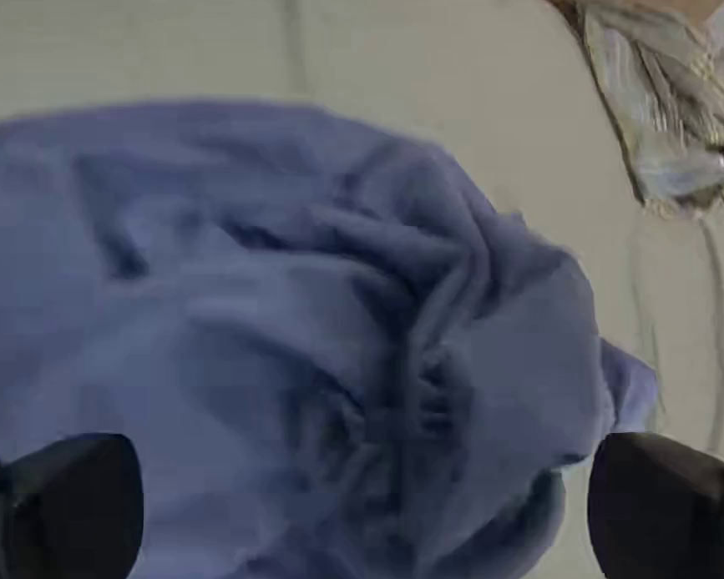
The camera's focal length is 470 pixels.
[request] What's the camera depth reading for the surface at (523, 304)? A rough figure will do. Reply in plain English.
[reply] The surface at (523, 304) is at a depth of 177mm.
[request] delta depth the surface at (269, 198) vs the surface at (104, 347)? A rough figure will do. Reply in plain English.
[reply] The front-to-back separation from the surface at (104, 347) back to the surface at (269, 198) is 46mm.
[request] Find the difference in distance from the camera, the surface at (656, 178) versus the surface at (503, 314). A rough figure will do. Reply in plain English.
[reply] The camera's distance to the surface at (656, 178) is greater than its distance to the surface at (503, 314) by 220mm.
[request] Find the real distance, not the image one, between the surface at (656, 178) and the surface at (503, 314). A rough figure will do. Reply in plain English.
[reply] A string stretched from the surface at (656, 178) to the surface at (503, 314) would measure 339mm.
